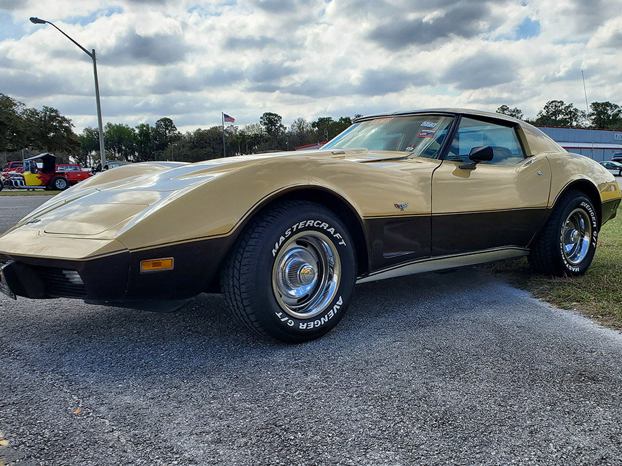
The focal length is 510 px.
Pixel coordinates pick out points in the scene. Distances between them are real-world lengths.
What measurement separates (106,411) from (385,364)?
47.1 inches

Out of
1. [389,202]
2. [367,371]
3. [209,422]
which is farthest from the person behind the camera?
[389,202]

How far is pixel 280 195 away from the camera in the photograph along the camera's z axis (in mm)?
2537

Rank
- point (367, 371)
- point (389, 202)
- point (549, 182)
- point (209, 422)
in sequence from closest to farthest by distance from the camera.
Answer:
point (209, 422), point (367, 371), point (389, 202), point (549, 182)

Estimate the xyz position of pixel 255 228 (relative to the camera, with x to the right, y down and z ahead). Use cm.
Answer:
(-27, -2, 246)

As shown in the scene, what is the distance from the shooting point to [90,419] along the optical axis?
1.82 meters

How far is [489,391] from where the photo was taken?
2077mm

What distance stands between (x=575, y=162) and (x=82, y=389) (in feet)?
13.1

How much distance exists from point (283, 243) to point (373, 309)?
102 centimetres

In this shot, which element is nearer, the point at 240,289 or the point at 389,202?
the point at 240,289

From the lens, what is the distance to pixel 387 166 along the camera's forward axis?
3092mm

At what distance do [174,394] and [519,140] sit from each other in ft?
10.7

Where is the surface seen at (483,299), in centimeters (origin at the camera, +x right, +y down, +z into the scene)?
(120, 46, 360)

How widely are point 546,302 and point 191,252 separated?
2.49 meters

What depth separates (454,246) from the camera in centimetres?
334

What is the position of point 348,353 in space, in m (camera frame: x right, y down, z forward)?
(0.18, 0.59, 2.50)

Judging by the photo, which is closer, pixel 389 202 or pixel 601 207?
pixel 389 202

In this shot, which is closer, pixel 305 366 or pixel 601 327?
pixel 305 366

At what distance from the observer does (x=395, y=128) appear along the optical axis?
3.78 m

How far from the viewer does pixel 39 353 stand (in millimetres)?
2465

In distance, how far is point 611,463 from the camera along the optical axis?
1.57 meters

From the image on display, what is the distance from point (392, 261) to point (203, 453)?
1709 mm

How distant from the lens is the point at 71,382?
7.00ft
